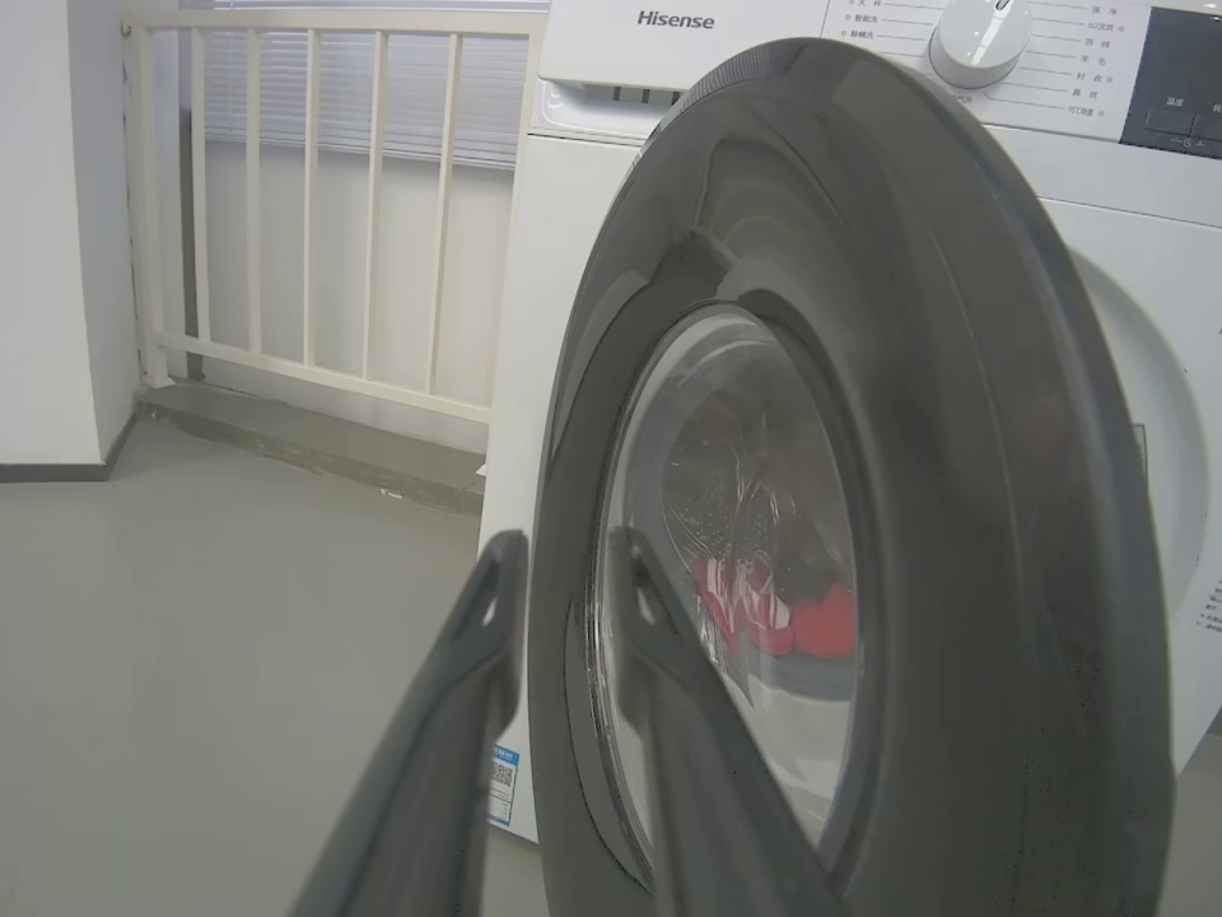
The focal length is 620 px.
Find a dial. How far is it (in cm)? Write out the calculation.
Location: (980, 38)
Opposite edges: (929, 44), (1026, 44)
Size in pixels = 1026 - 929 = 97 px
Physical size: about 5.6 cm
Distance from the camera = focal length * physical size / size in pixels = 620 * 5.6 / 97 = 35.8 cm
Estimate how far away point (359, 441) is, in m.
1.651
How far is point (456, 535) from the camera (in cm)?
143.3
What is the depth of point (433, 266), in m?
1.429
